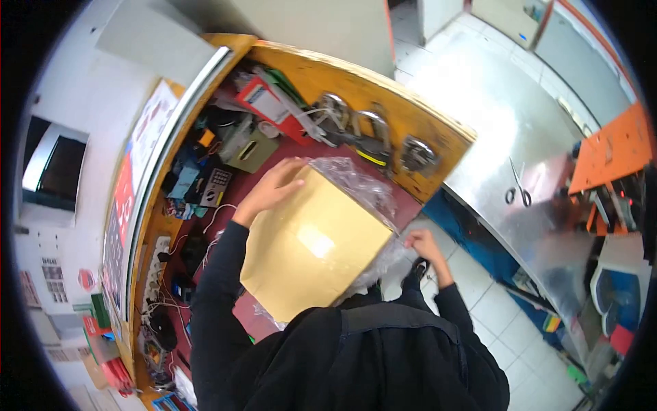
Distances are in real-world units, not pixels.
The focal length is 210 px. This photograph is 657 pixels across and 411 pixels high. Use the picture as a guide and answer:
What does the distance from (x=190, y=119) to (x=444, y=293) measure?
25.95 inches

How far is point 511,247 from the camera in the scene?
17.06 inches

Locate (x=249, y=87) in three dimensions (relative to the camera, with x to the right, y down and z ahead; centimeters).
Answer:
(-19.2, -27.2, 37.7)

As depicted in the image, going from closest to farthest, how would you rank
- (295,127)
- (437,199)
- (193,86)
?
1. (193,86)
2. (295,127)
3. (437,199)

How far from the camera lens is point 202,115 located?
21.87 inches

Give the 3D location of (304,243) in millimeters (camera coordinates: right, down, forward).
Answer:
(-70, 70, 450)

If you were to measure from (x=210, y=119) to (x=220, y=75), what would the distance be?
1.186 feet

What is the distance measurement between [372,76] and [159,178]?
42.1cm

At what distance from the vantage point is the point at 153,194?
12.33 inches

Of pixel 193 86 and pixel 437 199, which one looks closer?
pixel 193 86

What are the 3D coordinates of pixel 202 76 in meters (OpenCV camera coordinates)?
(-0.246, -0.247, 0.266)

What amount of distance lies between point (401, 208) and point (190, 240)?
0.950 m

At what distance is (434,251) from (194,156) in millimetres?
786

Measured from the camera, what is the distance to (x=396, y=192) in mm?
590

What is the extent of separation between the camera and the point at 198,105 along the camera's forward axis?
11.22 inches

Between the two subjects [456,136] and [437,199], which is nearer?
[456,136]

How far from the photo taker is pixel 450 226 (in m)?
1.102

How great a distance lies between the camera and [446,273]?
17.59 inches

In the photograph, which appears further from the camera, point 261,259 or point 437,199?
point 437,199

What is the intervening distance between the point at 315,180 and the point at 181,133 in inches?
11.91

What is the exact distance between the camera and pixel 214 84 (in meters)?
0.283

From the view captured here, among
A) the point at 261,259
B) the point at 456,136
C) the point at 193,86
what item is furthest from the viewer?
the point at 261,259

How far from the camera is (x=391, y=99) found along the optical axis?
0.213m
